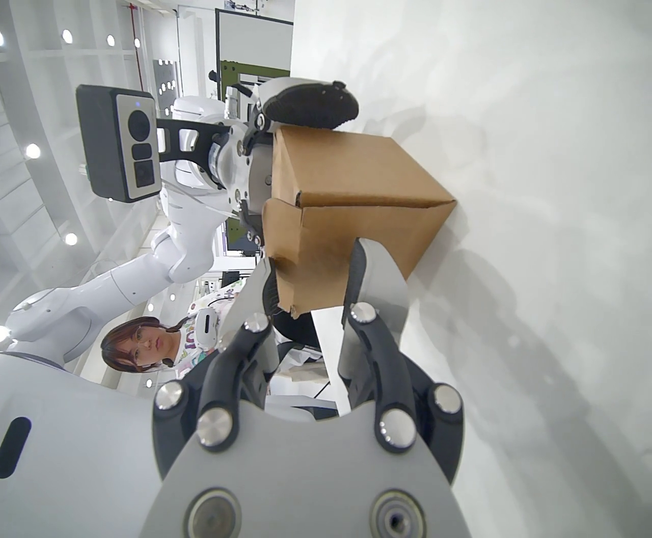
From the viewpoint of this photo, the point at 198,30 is 427.4 cm away.
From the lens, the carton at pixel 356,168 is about 12.8 cm away.
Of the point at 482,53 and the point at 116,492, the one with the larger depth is the point at 116,492.
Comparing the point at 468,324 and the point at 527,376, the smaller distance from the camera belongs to the point at 527,376.
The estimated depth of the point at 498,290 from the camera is 10.0 cm.
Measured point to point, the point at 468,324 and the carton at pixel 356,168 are 9.6 cm apart.
